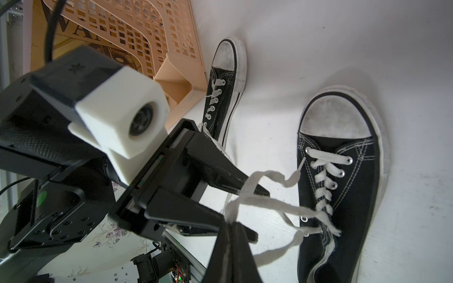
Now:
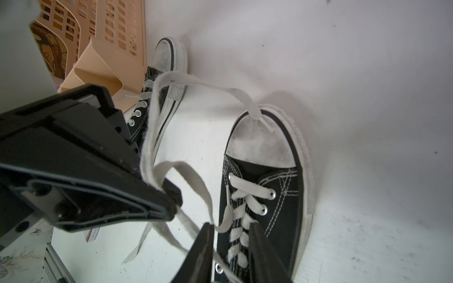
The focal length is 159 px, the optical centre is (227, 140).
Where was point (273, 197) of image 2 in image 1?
[350, 162]
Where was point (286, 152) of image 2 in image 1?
[362, 125]
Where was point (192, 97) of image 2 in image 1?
[254, 87]
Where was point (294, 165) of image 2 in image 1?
[369, 135]
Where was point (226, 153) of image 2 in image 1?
[300, 132]
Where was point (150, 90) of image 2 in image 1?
[220, 88]
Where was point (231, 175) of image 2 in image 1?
[308, 148]
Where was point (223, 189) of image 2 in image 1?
[300, 160]
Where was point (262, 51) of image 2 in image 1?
[324, 33]
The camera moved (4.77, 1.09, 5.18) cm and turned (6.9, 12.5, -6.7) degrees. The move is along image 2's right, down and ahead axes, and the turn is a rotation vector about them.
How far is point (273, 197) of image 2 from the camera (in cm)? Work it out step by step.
Match in image 1: (350, 162)
Lens distortion: small
Corrected for the turn = (350, 162) rotated by (-6.9, -12.5, 6.7) degrees = (300, 189)
Disparity in x = 300 - 273 = 27 px
Pixels from centre = 300 - 227 = 73 px
Depth = (focal length · move right - pixels from centre · move ahead) / disparity = (159 · 4.77 - 73 · 5.18) / 27 = (758.43 - 378.14) / 27 = 380.29 / 27 = 14.1 cm
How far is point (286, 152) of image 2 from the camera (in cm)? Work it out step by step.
Match in image 1: (362, 125)
Lens distortion: small
Corrected for the turn = (362, 125) rotated by (-6.9, -12.5, 6.7) degrees = (311, 157)
Disparity in x = 311 - 286 = 25 px
Pixels from centre = 311 - 227 = 84 px
Depth = (focal length · move right - pixels from centre · move ahead) / disparity = (159 · 4.77 - 84 · 5.18) / 25 = (758.43 - 435.12) / 25 = 323.31 / 25 = 12.9 cm
